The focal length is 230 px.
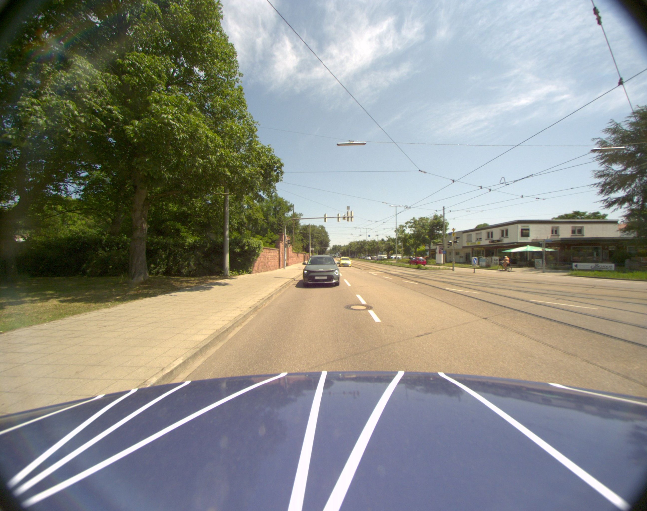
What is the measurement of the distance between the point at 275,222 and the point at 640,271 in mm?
63079

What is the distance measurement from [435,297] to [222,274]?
12277mm

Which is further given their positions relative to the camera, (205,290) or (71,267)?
(71,267)

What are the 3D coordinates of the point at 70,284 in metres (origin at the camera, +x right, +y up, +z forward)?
(-12.49, -1.27, 11.15)

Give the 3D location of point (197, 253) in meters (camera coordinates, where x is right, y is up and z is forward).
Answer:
(-8.30, 0.32, 14.84)

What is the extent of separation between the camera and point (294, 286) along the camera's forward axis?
40.5 ft

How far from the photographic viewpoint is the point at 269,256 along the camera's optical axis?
1973 cm

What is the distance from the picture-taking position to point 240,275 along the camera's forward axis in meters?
14.5

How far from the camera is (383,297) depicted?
8.58m

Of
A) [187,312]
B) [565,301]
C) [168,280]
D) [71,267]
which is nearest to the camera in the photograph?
[187,312]

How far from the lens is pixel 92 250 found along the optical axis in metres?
15.2

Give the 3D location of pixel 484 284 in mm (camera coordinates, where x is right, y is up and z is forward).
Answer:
(9255, -1507, 13188)

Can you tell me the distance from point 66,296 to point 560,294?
1912cm

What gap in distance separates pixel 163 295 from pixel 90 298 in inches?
83.0

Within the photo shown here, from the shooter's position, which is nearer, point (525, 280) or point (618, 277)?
point (525, 280)

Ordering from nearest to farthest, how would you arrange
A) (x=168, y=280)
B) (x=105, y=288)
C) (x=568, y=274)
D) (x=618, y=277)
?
(x=105, y=288) < (x=168, y=280) < (x=618, y=277) < (x=568, y=274)

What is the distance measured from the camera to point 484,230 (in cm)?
4107

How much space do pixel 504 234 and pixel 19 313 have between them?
53270 millimetres

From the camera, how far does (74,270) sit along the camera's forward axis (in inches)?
537

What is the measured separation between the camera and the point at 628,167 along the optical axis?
72.3ft

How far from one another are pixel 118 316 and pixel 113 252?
42.8 ft

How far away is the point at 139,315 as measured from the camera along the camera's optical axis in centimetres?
571

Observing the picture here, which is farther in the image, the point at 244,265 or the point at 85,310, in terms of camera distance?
the point at 244,265
